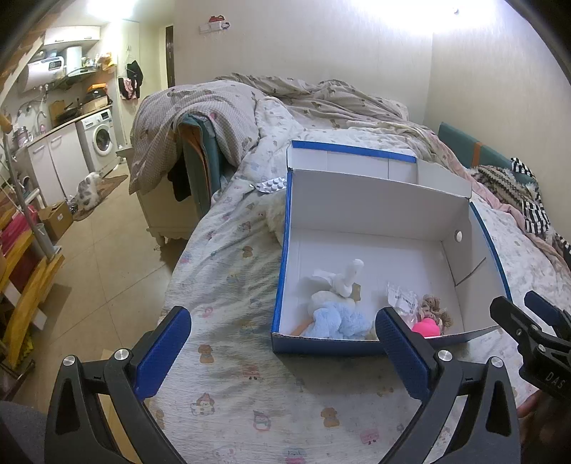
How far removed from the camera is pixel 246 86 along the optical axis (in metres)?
0.945

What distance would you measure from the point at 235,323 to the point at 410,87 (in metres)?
2.034

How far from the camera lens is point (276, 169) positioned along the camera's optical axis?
2.053 feet

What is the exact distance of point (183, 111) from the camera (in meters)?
0.451

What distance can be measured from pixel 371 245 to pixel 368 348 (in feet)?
0.700

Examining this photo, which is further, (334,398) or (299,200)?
(299,200)

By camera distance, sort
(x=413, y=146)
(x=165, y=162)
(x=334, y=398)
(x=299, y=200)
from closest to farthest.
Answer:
1. (x=334, y=398)
2. (x=299, y=200)
3. (x=165, y=162)
4. (x=413, y=146)

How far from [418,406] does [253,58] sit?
1.864 meters

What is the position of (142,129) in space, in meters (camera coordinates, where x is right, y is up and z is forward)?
(-0.482, 0.391, 0.567)

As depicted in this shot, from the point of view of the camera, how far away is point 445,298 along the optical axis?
0.988 ft

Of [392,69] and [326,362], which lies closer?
[326,362]

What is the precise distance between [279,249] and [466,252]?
35.3 centimetres

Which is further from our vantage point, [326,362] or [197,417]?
[326,362]

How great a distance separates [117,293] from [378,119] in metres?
1.780

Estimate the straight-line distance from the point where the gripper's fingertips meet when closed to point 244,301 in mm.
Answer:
201

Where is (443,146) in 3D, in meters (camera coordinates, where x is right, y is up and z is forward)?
(0.845, 0.511, 0.851)

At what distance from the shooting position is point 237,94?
813mm

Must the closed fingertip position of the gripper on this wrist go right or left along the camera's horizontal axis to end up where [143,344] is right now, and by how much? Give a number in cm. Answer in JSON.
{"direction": "left", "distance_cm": 5.6}

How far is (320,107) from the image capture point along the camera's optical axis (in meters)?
1.225

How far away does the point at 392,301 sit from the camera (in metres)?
0.303

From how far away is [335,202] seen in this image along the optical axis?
335mm

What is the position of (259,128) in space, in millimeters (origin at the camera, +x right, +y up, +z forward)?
(-92, 456, 791)

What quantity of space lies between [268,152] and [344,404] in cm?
65.6

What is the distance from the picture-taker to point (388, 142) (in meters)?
0.882

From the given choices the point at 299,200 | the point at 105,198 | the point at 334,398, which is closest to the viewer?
the point at 334,398

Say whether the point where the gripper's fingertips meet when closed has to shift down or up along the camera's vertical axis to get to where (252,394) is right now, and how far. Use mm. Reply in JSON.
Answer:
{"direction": "down", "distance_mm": 145}

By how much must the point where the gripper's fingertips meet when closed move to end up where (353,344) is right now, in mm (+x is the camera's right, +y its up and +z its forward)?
(63, -56, 45)
